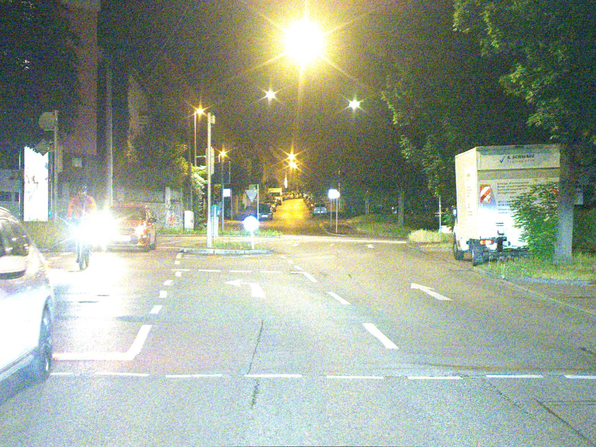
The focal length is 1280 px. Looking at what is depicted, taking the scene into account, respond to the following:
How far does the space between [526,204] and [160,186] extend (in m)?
44.9

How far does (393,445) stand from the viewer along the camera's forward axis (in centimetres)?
834

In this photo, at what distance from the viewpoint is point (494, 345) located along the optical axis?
14489 mm

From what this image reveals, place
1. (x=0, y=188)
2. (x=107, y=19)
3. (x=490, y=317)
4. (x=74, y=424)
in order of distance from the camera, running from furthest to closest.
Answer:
(x=107, y=19) → (x=0, y=188) → (x=490, y=317) → (x=74, y=424)

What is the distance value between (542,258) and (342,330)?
1630cm

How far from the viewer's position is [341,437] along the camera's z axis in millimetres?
8515

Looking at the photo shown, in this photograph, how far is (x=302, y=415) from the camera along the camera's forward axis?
945 cm

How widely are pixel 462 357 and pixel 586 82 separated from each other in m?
14.6

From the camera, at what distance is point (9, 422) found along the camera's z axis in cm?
902

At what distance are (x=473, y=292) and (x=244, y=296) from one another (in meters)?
4.68

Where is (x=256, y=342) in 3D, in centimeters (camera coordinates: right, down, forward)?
(-48, 134, 1451)

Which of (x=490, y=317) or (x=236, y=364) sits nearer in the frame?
(x=236, y=364)

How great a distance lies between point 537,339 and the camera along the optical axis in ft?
50.4

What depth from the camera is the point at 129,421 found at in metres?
9.14

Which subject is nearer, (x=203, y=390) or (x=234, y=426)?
(x=234, y=426)

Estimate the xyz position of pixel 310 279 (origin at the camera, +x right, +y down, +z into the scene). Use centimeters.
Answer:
(26, 116, 2649)

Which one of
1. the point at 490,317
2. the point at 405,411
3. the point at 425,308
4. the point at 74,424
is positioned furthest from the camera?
the point at 425,308

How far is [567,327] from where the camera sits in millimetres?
16833

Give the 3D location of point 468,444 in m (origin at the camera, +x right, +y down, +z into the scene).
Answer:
(1.11, 1.43, 8.31)

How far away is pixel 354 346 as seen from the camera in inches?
563

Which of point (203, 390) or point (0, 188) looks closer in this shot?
point (203, 390)

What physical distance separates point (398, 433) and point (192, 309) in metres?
10.0

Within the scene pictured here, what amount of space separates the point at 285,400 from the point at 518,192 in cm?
2208
